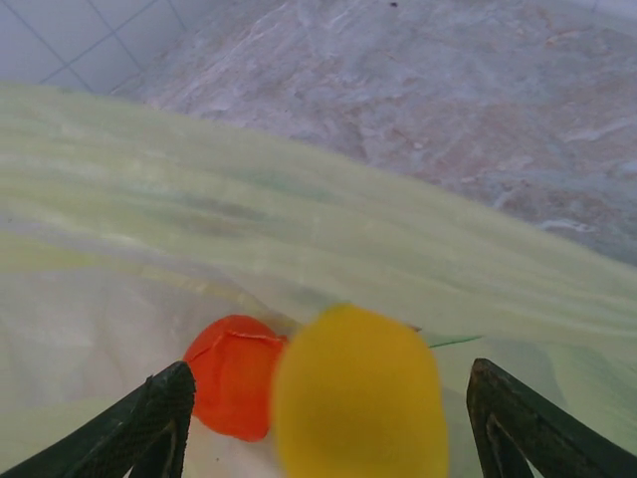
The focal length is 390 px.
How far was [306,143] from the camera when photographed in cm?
37.2

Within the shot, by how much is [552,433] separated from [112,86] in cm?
61.1

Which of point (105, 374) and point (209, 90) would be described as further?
point (209, 90)

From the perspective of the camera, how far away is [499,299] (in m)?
0.268

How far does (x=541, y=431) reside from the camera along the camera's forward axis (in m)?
0.063

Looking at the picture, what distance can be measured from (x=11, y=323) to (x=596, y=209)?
1.525 feet

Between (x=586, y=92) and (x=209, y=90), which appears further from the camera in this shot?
(x=209, y=90)

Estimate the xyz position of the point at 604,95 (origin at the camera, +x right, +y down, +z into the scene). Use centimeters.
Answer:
(24.2, -12.4, 32.9)

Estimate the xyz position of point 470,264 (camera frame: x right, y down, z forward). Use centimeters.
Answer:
(10.7, 1.8, 28.0)

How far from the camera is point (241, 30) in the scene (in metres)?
0.474

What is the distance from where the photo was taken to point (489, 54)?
0.376 meters

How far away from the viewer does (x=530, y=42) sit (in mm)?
372

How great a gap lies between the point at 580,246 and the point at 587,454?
26.9 cm

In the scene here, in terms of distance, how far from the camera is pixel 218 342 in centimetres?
23.0

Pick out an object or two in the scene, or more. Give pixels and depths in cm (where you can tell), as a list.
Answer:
- orange fruit (231, 373): 22.2 cm
- blurred yellow fruit (358, 393)

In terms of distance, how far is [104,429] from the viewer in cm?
6.3

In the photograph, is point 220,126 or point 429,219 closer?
point 429,219

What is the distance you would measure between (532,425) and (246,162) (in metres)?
0.329
